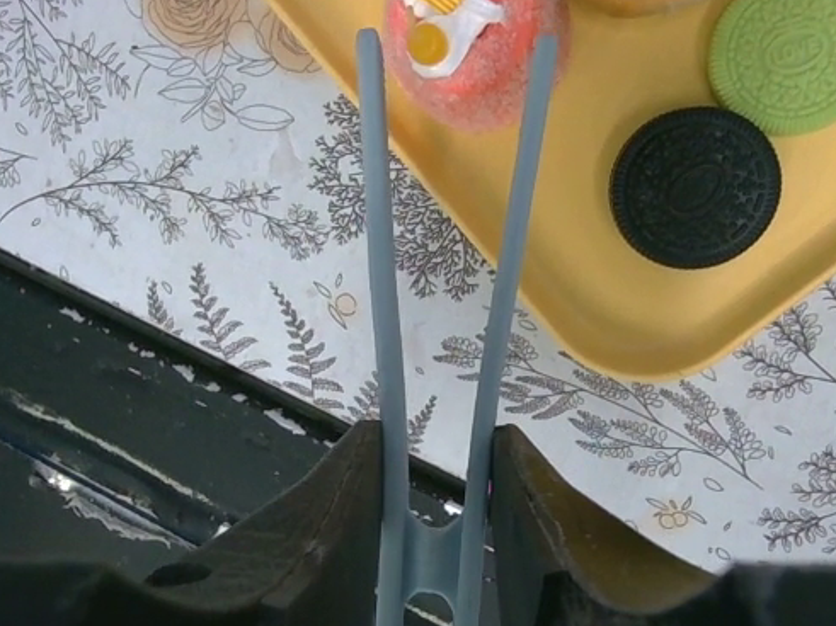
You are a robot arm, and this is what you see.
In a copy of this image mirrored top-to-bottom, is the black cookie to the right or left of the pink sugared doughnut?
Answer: Right.
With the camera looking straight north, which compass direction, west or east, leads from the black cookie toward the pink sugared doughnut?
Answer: West.
